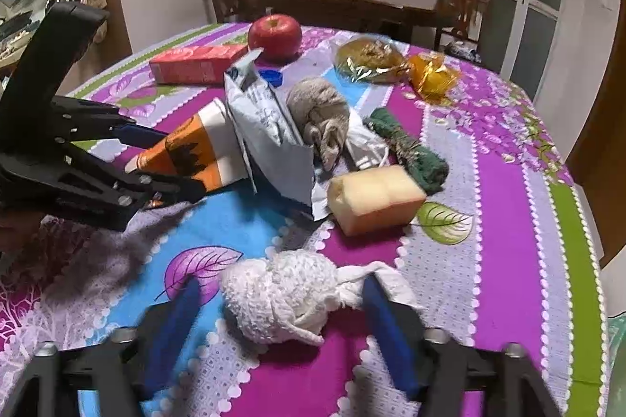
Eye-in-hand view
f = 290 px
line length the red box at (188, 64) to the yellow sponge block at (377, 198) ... 0.299 meters.
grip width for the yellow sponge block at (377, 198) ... 0.038 meters.
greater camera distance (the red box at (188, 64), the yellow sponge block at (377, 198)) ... The red box.
